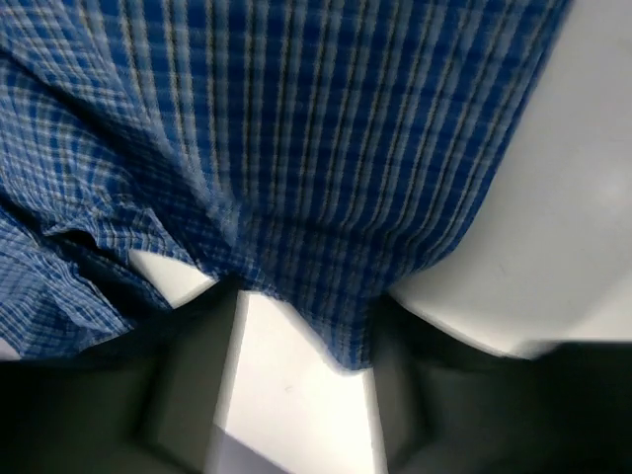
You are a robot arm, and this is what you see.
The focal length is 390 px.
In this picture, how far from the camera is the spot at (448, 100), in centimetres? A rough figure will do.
Around 9 centimetres
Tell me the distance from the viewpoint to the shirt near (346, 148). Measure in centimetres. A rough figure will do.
Around 10 centimetres
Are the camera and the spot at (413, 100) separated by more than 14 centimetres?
No
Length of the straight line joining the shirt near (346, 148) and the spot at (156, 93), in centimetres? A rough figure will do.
Around 5 centimetres
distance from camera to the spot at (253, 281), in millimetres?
Around 176 millimetres
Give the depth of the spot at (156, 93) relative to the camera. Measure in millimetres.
Around 95 millimetres
